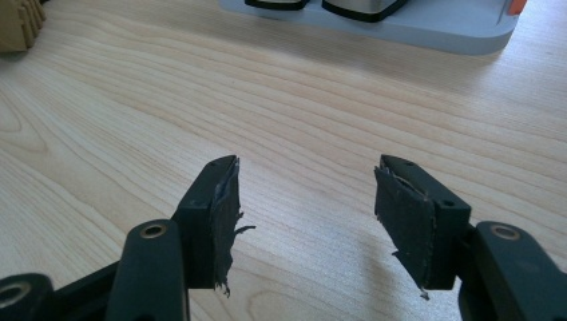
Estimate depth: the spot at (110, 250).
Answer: Roughly 5.6 inches from the viewpoint.
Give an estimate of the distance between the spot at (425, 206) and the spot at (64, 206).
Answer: About 7.1 inches, straight-line.
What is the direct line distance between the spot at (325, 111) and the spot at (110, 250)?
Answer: Approximately 5.3 inches.
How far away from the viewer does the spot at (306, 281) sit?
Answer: 4.7 inches, roughly.
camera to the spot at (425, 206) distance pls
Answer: Somewhere near 2.8 inches.
